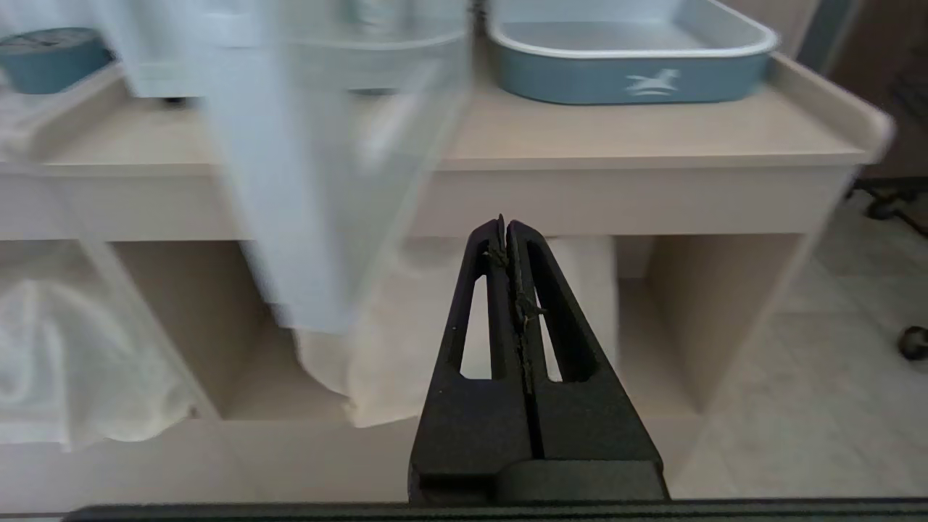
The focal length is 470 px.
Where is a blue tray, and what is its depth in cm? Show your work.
Pixel: (631, 69)
Opposite edges: (494, 52), (772, 52)
Apparent size = 772 − 494 = 278 px
Physical size ≈ 31.5 cm
Depth = focal length × physical size / apparent size = 470 × 31.5 / 278 = 53.3 cm
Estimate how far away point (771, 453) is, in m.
1.167
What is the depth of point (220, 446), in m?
0.834
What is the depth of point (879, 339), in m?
1.401
